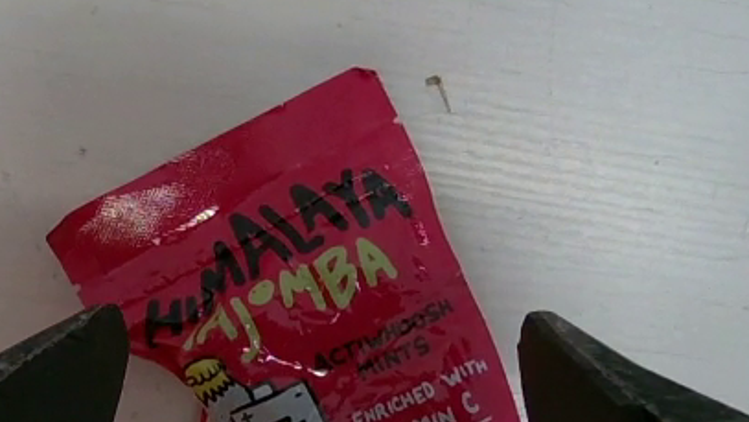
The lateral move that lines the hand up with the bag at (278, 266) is 1.0 centimetres left.
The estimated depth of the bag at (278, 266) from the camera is 16.9 centimetres.
